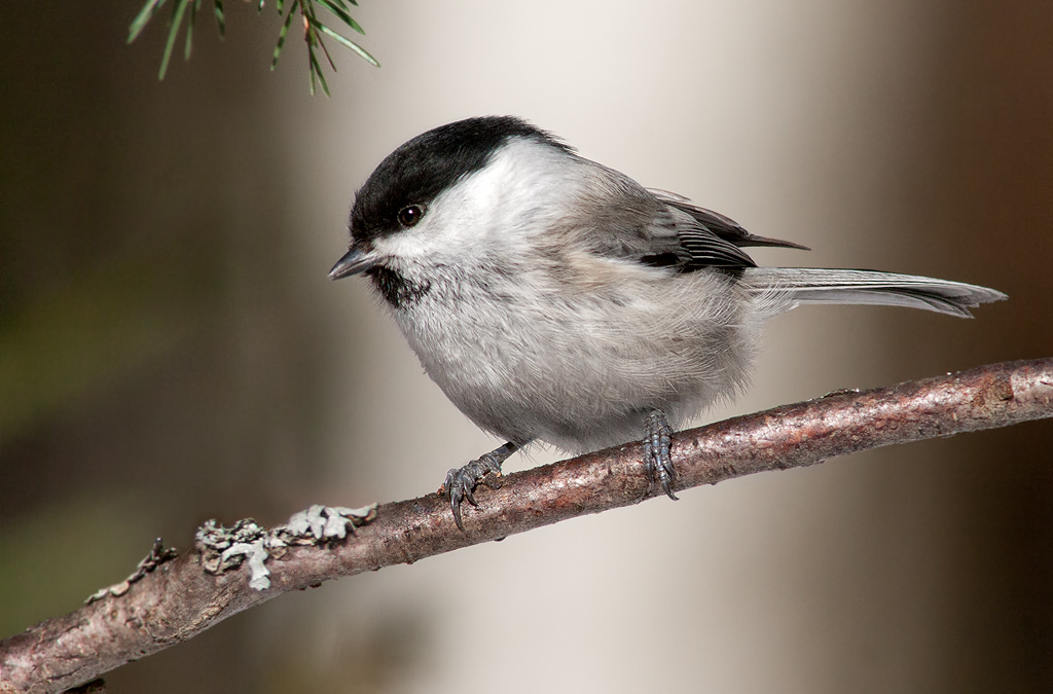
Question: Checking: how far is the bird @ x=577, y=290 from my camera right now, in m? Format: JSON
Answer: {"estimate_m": 0.221}

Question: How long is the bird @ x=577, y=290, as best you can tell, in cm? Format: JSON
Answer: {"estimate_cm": 11.4}

